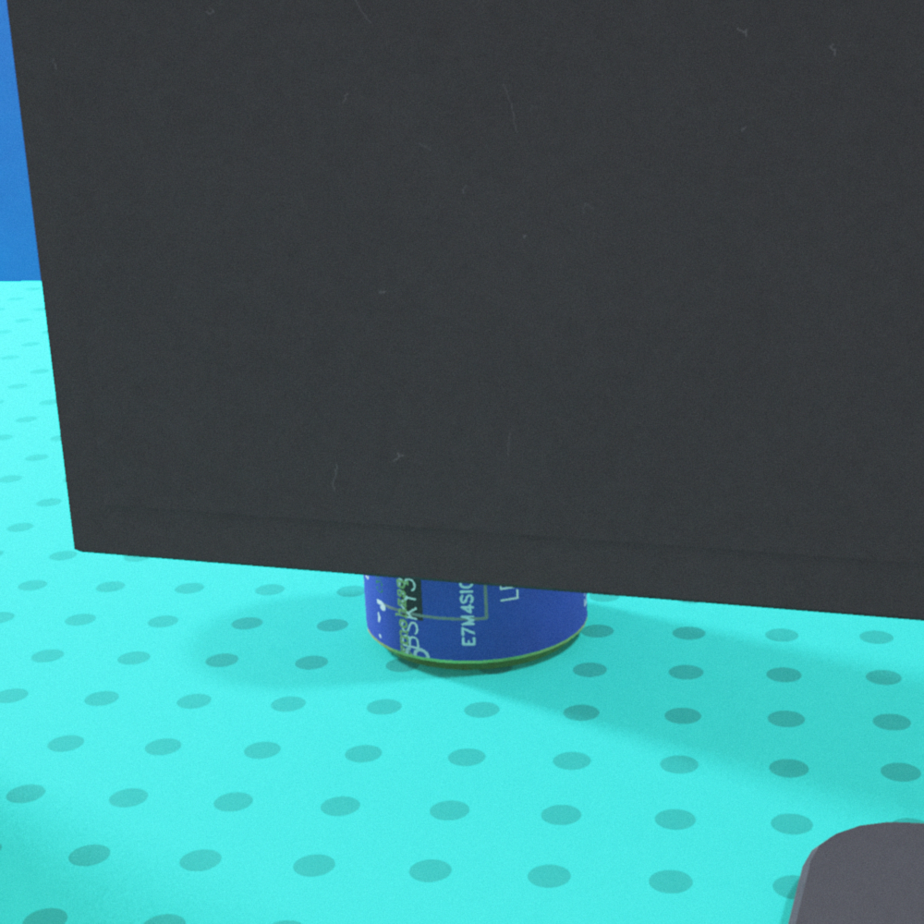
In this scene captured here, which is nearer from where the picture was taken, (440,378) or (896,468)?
(896,468)

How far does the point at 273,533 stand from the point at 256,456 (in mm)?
17

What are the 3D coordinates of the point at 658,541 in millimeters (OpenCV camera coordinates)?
(37, 15, 324)

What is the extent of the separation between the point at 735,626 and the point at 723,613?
0.011m

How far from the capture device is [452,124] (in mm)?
312

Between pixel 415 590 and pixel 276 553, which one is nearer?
pixel 276 553

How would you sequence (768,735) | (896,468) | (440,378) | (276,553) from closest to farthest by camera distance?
(896,468) → (440,378) → (276,553) → (768,735)

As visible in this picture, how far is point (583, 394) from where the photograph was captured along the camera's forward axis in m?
0.320

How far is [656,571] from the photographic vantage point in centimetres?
32.7

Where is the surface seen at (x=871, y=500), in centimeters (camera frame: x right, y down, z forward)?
(7.4, 0.7, 30.9)

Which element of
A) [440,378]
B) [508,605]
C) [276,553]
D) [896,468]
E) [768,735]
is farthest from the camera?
[508,605]

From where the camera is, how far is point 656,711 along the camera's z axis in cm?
50.7

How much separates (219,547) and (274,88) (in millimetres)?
97

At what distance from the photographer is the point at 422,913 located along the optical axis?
411 mm

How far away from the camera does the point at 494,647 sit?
53.4cm

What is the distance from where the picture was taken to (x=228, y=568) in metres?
0.634

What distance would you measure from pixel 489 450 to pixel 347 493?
32 millimetres

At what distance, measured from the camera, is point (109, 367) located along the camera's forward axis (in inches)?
13.79

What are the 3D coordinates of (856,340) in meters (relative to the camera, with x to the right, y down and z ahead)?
(0.070, -0.021, 0.301)

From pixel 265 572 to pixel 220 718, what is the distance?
0.390ft

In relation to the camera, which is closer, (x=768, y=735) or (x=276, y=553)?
(x=276, y=553)

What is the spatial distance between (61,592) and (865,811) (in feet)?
1.010

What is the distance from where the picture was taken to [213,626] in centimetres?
58.3
